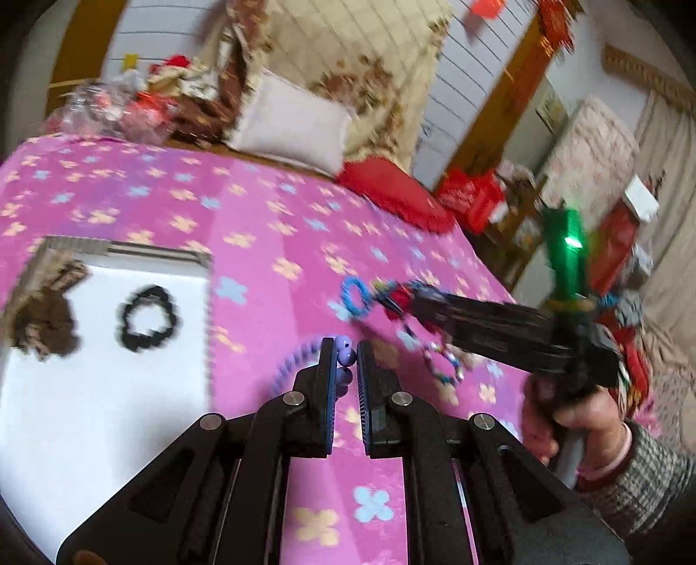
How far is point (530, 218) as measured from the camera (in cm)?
114.0

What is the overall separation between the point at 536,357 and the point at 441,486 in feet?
0.38

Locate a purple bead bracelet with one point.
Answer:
[346, 354]

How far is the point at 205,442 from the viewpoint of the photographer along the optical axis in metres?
0.06

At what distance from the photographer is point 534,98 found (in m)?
1.08

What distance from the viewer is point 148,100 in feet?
1.68

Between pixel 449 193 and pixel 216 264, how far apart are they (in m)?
1.36

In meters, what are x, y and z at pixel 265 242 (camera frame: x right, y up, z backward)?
(-0.117, 0.061, -0.382)

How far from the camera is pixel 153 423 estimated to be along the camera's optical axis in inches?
5.68

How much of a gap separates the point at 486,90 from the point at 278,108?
43.85 inches

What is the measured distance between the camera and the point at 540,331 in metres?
0.14

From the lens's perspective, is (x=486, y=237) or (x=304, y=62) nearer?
(x=304, y=62)

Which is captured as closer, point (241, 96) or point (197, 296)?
point (197, 296)

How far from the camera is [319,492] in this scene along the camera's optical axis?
0.17m

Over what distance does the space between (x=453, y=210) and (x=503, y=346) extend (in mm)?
1290

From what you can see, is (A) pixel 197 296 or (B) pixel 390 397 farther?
(A) pixel 197 296

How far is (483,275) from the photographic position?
2.433 ft

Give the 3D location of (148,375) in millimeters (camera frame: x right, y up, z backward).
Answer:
(-162, -76, -169)
